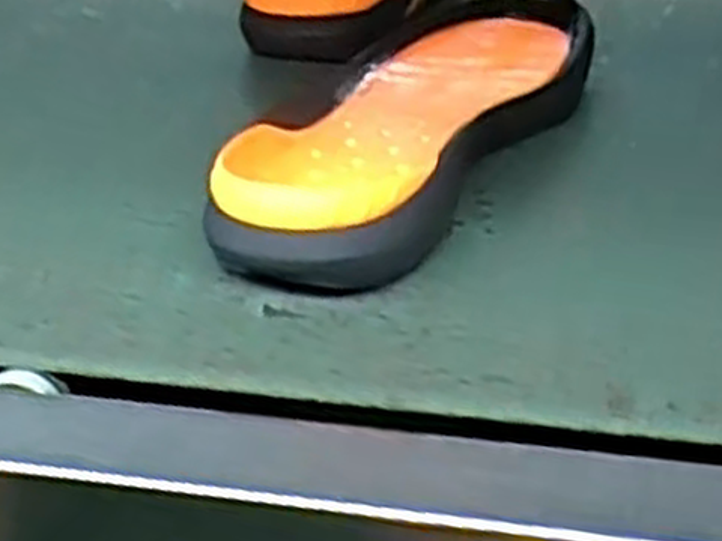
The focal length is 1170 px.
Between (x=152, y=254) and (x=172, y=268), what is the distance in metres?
0.017

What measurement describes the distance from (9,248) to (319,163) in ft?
0.478

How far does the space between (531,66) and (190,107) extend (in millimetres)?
188

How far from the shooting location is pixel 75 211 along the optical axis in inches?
21.92

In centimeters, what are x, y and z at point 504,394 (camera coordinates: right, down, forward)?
(5.3, 4.6, 43.4)

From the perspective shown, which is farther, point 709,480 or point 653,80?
point 653,80

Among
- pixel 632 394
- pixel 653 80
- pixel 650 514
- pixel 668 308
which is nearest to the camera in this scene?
pixel 650 514

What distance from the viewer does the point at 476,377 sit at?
442 mm

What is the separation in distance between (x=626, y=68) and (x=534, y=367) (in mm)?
269

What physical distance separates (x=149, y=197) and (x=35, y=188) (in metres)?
0.062

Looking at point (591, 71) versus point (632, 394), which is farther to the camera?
point (591, 71)

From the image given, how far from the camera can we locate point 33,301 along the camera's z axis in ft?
1.615

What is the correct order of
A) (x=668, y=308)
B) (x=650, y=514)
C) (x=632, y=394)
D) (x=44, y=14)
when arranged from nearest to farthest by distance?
1. (x=650, y=514)
2. (x=632, y=394)
3. (x=668, y=308)
4. (x=44, y=14)

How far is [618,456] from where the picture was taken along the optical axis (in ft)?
1.294

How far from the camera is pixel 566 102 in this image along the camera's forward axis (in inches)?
23.97

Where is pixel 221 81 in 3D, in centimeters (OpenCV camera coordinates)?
(-8.0, -10.9, 67.4)

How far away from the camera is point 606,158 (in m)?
0.583

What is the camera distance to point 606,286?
0.492 m

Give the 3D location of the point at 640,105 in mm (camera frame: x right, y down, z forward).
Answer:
(148, -88, 621)

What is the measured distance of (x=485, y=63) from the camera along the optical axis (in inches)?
24.86

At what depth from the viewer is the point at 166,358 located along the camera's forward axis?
1.504 feet

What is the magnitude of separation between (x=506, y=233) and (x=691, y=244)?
0.268 ft
